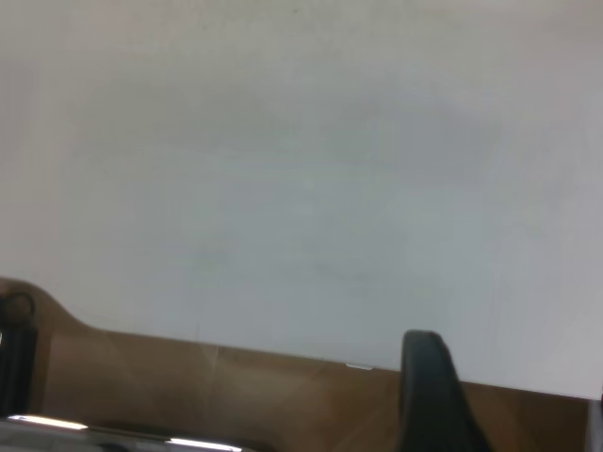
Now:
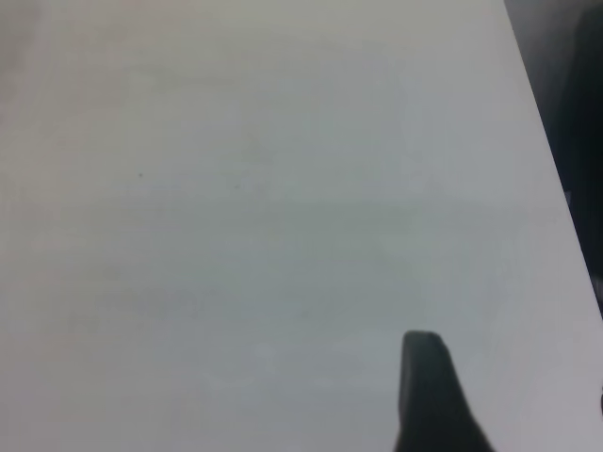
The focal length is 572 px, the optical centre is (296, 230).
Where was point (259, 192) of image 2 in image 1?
[324, 24]
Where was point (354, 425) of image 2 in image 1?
[389, 300]
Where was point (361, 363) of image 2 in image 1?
[407, 239]
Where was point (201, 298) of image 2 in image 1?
[244, 142]
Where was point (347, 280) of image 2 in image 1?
[408, 145]
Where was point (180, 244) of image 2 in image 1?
[227, 75]
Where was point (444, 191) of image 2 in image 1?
[542, 53]
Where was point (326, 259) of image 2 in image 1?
[389, 117]
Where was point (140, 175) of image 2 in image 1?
out of view
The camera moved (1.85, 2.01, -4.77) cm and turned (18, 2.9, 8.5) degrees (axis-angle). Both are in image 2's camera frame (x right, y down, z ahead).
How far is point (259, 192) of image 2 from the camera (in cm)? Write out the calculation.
Match in image 1: (324, 24)
Lens distortion: small
Corrected for the turn = (324, 24) rotated by (-18, -2.9, -8.5) degrees = (278, 212)
Parallax in y = 212 - 192 = 20 px
Pixels from centre = 212 - 230 = -18 px
Depth = (focal length × move down - pixels from centre × move ahead) / parallax = (572 × 2.01 - (-18) × (-4.77)) / 20 = (1149.72 - 85.86) / 20 = 1063.86 / 20 = 53.2 cm
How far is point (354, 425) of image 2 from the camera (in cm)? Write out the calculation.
Match in image 1: (389, 300)
Lens distortion: small
Corrected for the turn = (389, 300) rotated by (-18, -2.9, -8.5) degrees = (391, 480)
Parallax in y = 480 - 425 = 55 px
Pixels from centre = 480 - 230 = 250 px
Depth = (focal length × move down - pixels from centre × move ahead) / parallax = (572 × 2.01 - 250 × (-4.77)) / 55 = (1149.72 - (-1192.5)) / 55 = 2342.22 / 55 = 42.6 cm
